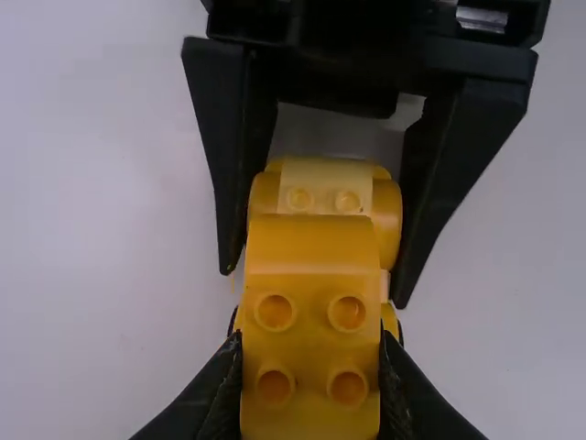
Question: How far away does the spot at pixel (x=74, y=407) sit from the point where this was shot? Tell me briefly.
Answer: Estimated at 14.5 centimetres.

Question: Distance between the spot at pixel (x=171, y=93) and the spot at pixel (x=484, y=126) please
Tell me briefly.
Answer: Estimated: 14.6 centimetres.

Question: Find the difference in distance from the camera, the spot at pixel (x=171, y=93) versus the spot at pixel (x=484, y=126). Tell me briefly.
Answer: The spot at pixel (x=171, y=93) sits 7.6 centimetres further back.

